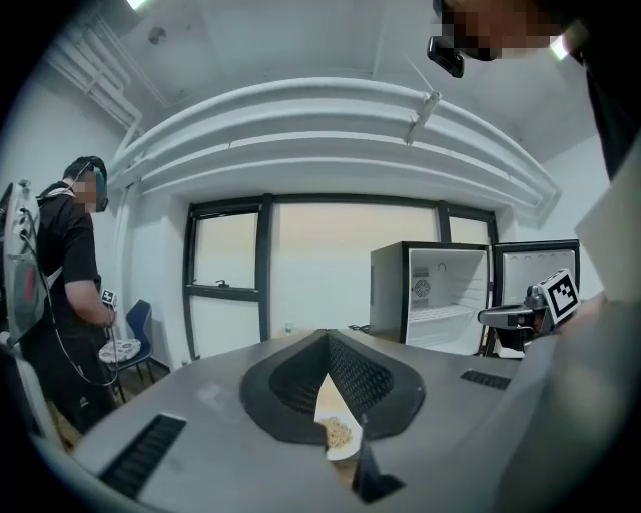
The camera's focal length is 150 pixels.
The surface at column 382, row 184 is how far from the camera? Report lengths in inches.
It's 42.6 in away.
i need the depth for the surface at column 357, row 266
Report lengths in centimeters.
124.1 cm from the camera.
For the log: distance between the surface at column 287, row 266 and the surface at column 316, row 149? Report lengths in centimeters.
About 94.4 cm, straight-line.
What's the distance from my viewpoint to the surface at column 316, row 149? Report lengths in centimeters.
96.9 cm.
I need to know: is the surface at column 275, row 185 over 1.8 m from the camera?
No
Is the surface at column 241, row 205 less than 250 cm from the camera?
Yes
